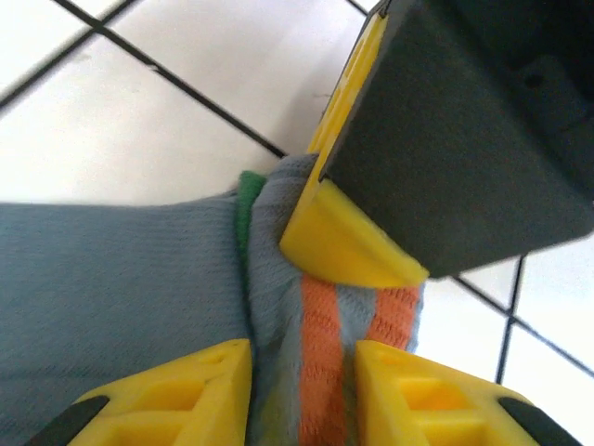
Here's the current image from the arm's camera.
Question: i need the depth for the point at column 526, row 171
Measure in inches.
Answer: Roughly 2.6 in.

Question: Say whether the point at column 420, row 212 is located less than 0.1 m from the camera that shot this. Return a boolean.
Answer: true

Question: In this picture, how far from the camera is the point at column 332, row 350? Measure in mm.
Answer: I'd say 85 mm.

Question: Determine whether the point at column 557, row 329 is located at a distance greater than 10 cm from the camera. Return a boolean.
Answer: true

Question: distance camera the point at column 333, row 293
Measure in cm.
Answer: The point at column 333, row 293 sits about 9.5 cm away.

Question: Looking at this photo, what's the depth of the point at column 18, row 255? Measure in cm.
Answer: It's 9.8 cm away.

